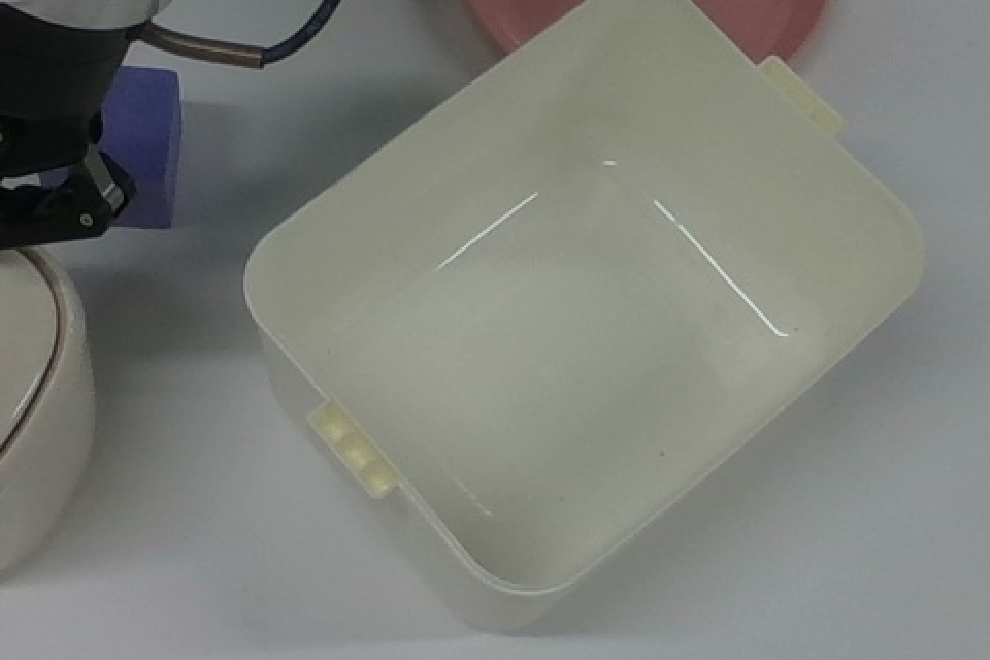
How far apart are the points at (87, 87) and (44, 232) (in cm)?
7.8
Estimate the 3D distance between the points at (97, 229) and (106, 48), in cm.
8.5
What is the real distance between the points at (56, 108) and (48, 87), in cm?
1.1
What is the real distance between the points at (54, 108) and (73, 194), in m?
0.057
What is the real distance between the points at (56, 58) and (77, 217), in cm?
8.4
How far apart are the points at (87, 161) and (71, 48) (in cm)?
7.2
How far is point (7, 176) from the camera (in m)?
0.677
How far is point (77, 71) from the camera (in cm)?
61.5
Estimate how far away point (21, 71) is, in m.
0.610
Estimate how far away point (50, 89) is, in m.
0.619
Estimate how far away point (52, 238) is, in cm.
68.4
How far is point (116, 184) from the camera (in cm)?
68.2
